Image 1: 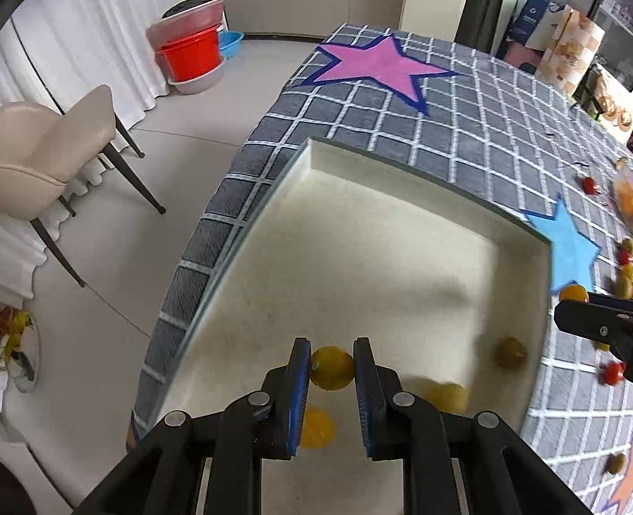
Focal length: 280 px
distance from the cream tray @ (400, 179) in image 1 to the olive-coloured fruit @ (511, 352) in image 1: 14.8 centimeters
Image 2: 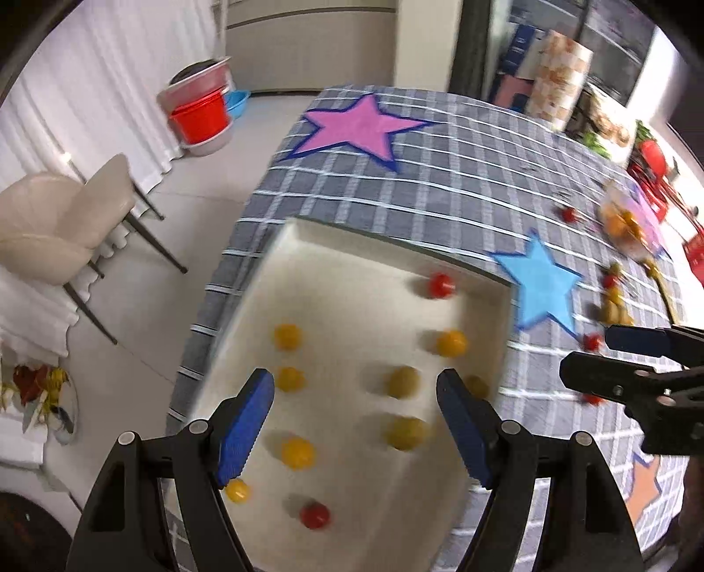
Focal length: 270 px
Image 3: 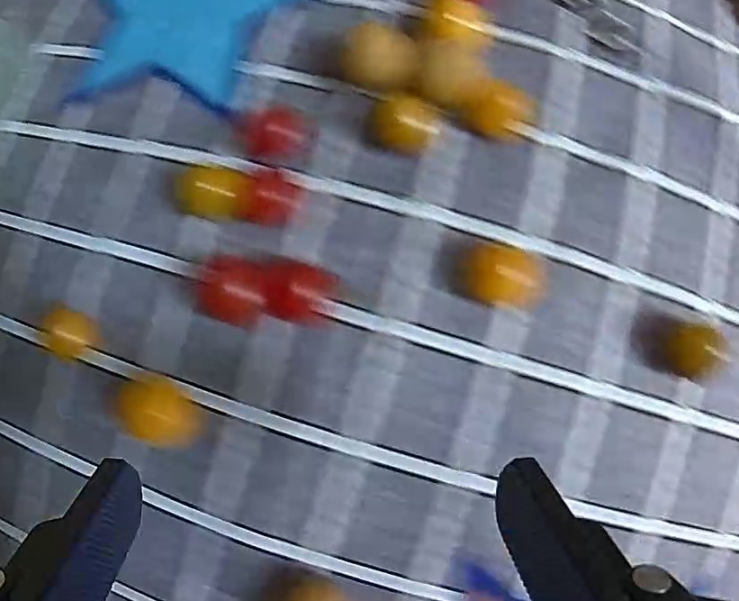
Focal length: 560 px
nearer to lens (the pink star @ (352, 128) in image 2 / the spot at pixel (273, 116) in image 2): the pink star @ (352, 128) in image 2
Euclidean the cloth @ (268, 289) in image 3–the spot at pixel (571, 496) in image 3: 13.0 centimeters
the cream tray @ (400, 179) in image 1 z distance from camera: 19.3 centimeters
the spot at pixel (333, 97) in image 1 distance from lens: 26.7 centimeters
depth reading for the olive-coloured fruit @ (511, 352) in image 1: 14.3 centimeters
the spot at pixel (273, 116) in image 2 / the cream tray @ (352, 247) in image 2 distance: 158.4 centimeters
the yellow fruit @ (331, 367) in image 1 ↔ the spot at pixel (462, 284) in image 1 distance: 12.8 centimeters
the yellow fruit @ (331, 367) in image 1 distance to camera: 10.2 centimeters
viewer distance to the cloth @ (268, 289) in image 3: 18.2 centimeters
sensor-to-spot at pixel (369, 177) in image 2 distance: 29.5 centimeters
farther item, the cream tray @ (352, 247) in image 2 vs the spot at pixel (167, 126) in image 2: the spot at pixel (167, 126) in image 2
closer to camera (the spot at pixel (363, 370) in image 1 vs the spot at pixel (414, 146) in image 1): the spot at pixel (363, 370) in image 1
